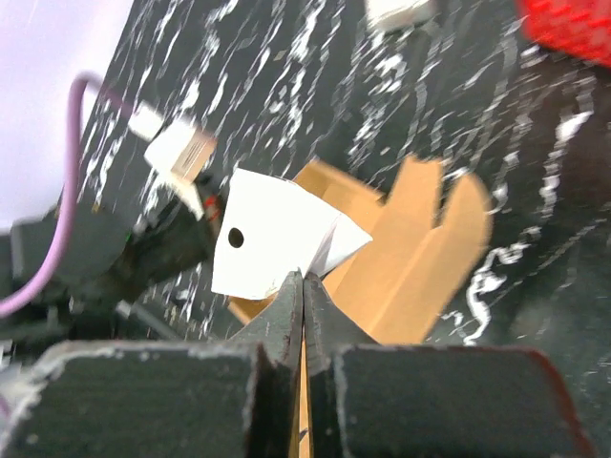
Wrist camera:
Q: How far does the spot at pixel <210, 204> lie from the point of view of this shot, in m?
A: 0.319 m
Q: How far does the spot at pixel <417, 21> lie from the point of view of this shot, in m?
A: 0.405 m
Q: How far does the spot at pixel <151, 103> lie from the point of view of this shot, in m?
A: 0.600 m
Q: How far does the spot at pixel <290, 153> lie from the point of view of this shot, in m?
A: 0.462 m
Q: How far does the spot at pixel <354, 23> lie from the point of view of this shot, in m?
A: 0.446 m
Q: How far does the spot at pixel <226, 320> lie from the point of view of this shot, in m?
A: 0.473 m
